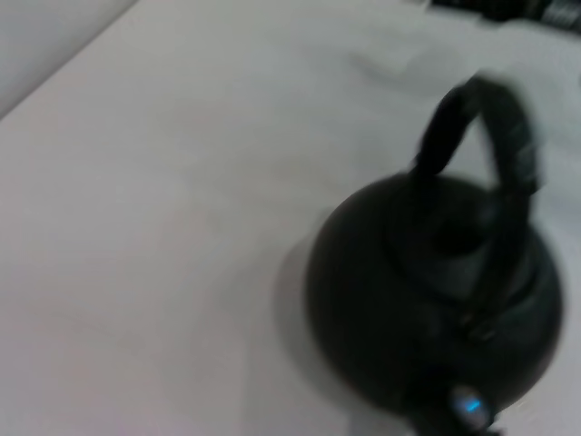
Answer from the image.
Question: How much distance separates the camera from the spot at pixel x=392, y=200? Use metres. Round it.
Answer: 0.24

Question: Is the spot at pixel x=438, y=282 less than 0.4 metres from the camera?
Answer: Yes.

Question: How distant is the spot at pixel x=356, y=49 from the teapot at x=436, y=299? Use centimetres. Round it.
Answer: 31

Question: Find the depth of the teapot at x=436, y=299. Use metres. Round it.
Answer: 0.22

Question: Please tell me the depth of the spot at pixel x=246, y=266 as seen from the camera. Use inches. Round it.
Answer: 13

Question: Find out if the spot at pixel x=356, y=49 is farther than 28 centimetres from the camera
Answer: Yes.

